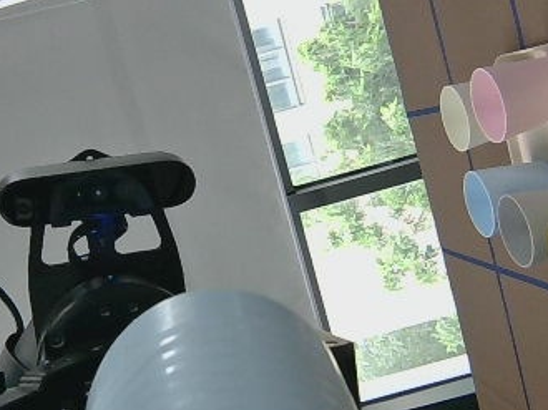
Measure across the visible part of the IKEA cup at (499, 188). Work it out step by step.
Physical span ≈ 9.7 cm
Opposite edges: (468, 212), (538, 161)
Span in the image = √((538 - 468)² + (212 - 161)²) = 87 px
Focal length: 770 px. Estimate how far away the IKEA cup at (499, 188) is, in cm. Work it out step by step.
Distance = focal length × physical span / span in the image = 770 × 9.7 / 87 = 85.9 cm
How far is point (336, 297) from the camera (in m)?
2.40
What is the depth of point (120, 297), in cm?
31.3
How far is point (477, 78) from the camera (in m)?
0.77
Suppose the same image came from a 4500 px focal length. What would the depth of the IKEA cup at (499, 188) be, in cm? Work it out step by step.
Distance = focal length × physical span / span in the image = 4500 × 9.7 / 87 = 501.7 cm
